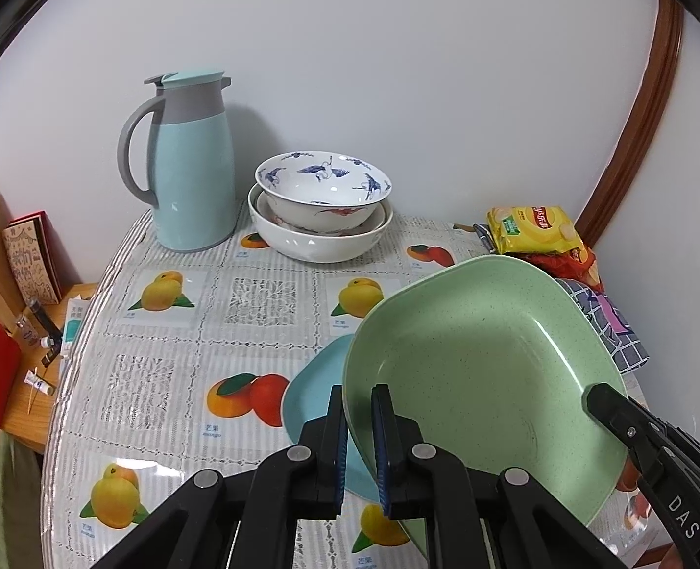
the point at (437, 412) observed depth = 12 cm.
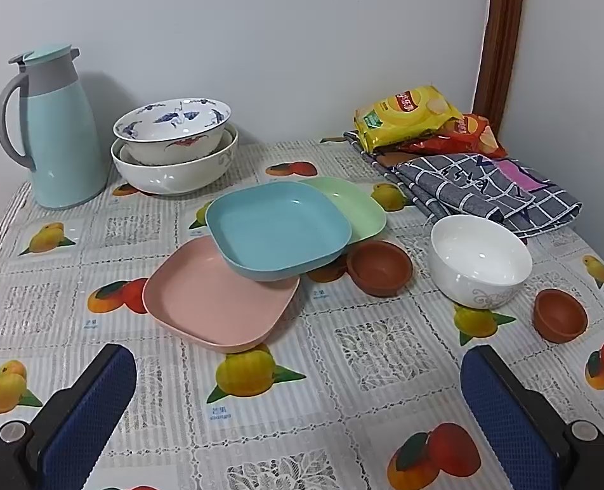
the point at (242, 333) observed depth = 36 cm.
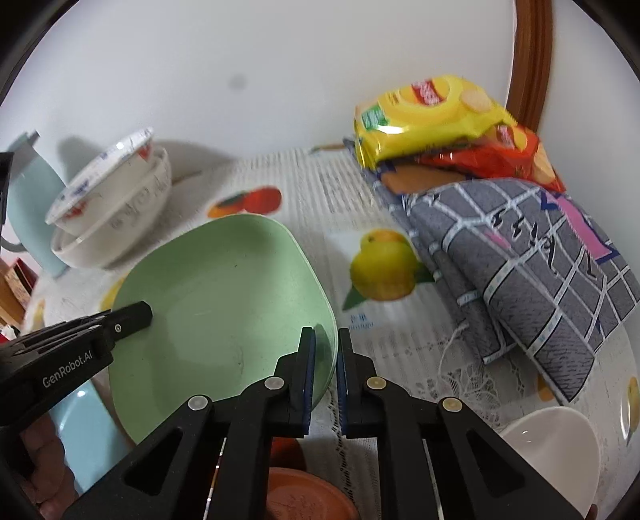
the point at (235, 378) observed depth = 13 cm.
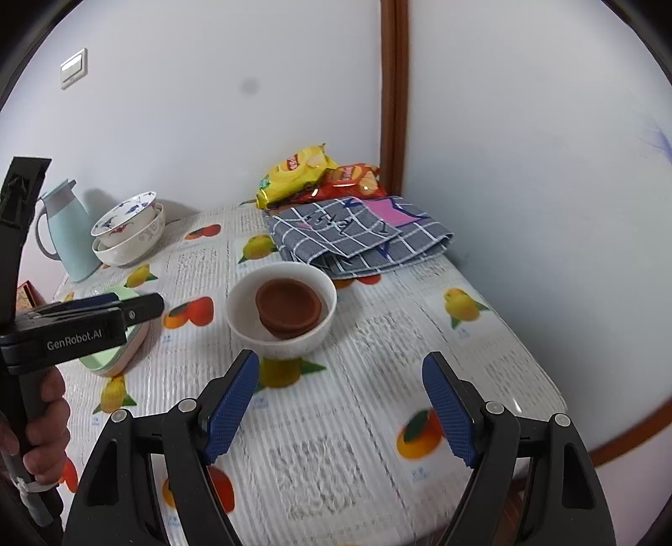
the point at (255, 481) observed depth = 18 cm.
